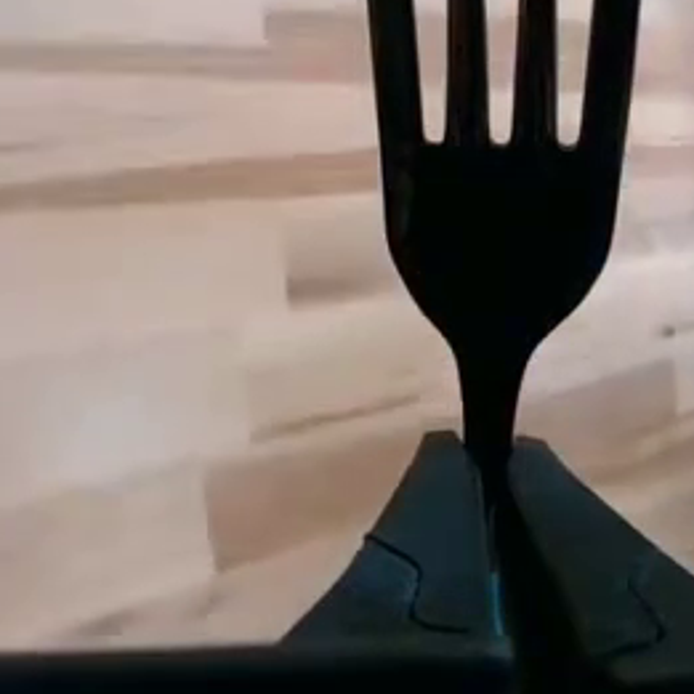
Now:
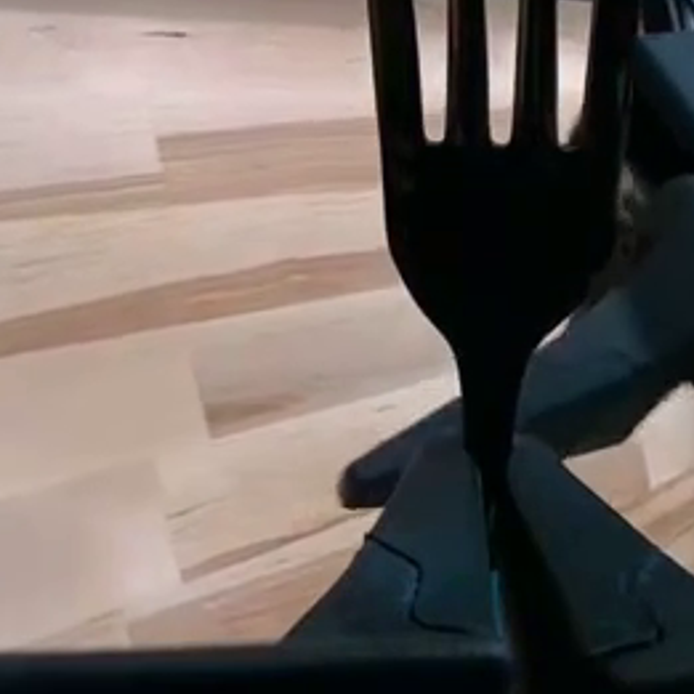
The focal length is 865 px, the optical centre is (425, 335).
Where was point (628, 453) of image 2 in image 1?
[659, 373]
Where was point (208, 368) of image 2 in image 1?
[299, 242]
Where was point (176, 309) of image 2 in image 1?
[270, 183]
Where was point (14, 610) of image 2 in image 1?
[106, 446]
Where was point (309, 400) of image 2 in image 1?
[382, 286]
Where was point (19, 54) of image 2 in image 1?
out of view
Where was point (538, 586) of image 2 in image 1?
on the gripper
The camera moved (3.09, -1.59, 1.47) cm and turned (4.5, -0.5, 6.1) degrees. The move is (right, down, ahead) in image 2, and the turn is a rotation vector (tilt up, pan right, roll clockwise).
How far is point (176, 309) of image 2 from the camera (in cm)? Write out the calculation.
Match in image 1: (270, 183)
Lens distortion: small
Corrected for the turn = (270, 183) rotated by (-4.5, 0.5, -6.1) degrees = (268, 269)
Parallax in x = 268 − 176 = 92 px
Pixels from centre = 268 − 425 = -157 px
Depth = (focal length × move right − pixels from centre × move ahead) ÷ parallax = (865 × 3.09 − (-157) × 1.47) ÷ 92 = (2672.85 − (-230.79)) ÷ 92 = 2903.64 ÷ 92 = 31.6 cm
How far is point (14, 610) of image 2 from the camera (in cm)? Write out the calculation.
Match in image 1: (106, 446)
Lens distortion: small
Corrected for the turn = (106, 446) rotated by (-4.5, 0.5, -6.1) degrees = (127, 549)
Parallax in x = 127 − 14 = 113 px
Pixels from centre = 127 − 425 = -298 px
Depth = (focal length × move right − pixels from centre × move ahead) ÷ parallax = (865 × 3.09 − (-298) × 1.47) ÷ 113 = (2672.85 − (-438.06)) ÷ 113 = 3110.91 ÷ 113 = 27.5 cm
